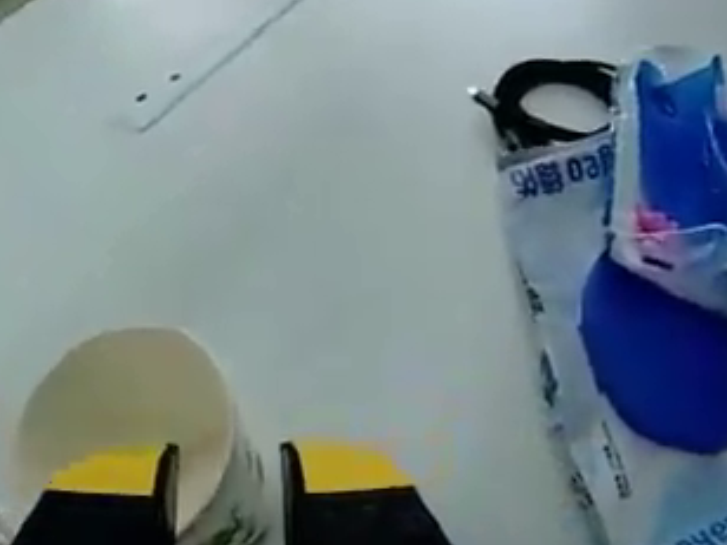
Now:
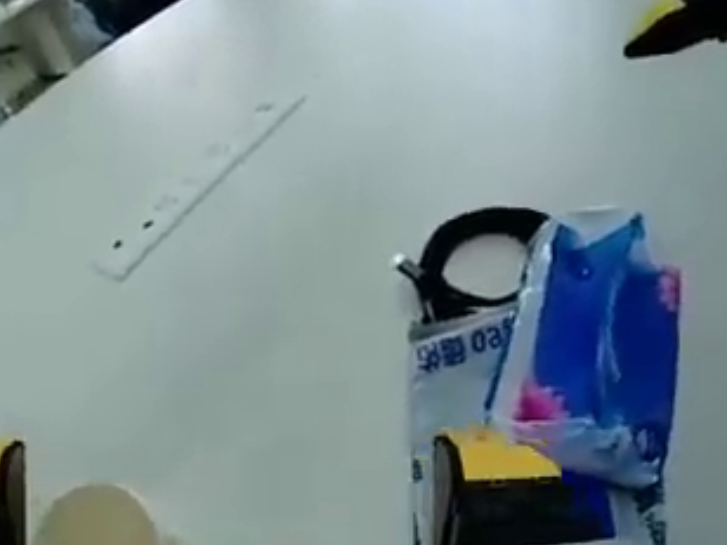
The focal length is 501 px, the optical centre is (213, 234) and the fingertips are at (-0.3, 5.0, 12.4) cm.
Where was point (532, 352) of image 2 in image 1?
[638, 177]
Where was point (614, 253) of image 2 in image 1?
[700, 92]
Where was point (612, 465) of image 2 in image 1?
out of view
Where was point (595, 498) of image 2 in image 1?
[719, 341]
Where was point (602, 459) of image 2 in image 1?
[722, 289]
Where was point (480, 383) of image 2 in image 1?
[585, 209]
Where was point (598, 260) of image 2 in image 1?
[683, 98]
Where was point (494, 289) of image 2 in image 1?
[578, 124]
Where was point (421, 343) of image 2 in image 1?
[513, 168]
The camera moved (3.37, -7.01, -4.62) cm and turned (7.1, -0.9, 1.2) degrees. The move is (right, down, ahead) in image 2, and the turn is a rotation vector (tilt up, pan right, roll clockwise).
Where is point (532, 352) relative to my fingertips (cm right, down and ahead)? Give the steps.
Match in image 1: (638, 177)
Lens distortion: too large to triangulate
Depth by eye ≈ 21.2 cm
Right of the camera ≈ 16.2 cm
Down from the camera ≈ 6.0 cm
From the fingertips = (right, down, depth) − fingertips = (16.2, 6.0, 21.2) − (-0.3, 5.0, 12.4) = (16.5, 1.0, 8.8) cm
Between the fingers? no
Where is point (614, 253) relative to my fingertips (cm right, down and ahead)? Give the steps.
Match in image 1: (700, 92)
Lens distortion: too large to triangulate
Depth by eye ≈ 20.8 cm
Right of the camera ≈ 21.9 cm
Down from the camera ≈ 1.1 cm
From the fingertips = (right, down, depth) − fingertips = (21.9, 1.1, 20.8) − (-0.3, 5.0, 12.4) = (22.2, -3.9, 8.4) cm
Between the fingers? no
